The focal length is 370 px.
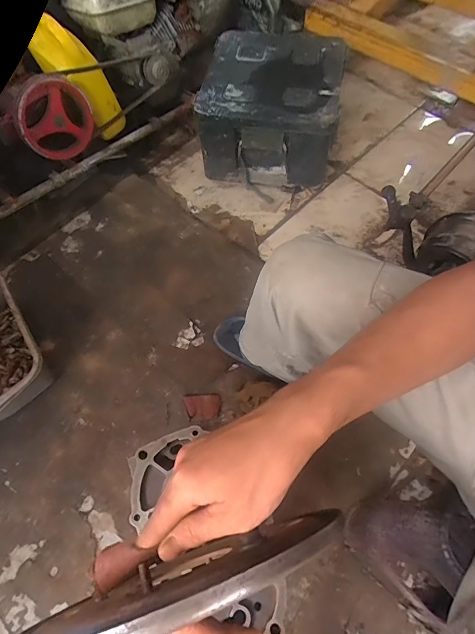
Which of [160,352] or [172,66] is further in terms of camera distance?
[172,66]

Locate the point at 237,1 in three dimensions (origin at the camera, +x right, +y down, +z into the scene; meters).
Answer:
(0.000, -1.059, 1.246)

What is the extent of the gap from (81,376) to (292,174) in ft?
2.551

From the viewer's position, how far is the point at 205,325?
0.915m

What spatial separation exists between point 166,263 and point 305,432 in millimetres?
783

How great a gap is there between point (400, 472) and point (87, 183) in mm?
1106

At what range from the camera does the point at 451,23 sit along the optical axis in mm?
1145

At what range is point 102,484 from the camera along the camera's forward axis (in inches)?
30.06

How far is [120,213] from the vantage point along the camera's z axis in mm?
1059

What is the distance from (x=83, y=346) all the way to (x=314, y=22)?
3.907 feet

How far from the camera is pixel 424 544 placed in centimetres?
47.6

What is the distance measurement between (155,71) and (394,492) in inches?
45.77

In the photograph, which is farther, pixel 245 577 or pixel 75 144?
pixel 75 144

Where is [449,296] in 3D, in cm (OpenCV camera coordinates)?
(17.1, -1.7, 30.1)

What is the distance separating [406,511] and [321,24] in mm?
1325

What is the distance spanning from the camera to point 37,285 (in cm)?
97.6

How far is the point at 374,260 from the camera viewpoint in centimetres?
38.9

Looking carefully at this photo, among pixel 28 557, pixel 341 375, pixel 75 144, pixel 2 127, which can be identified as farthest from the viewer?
pixel 75 144

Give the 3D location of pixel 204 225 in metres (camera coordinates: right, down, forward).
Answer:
(-0.094, -0.255, 1.048)

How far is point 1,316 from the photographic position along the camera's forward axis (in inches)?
36.05

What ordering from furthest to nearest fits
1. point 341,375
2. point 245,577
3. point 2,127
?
point 2,127 > point 341,375 > point 245,577

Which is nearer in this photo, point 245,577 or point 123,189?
point 245,577

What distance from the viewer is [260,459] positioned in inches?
9.68
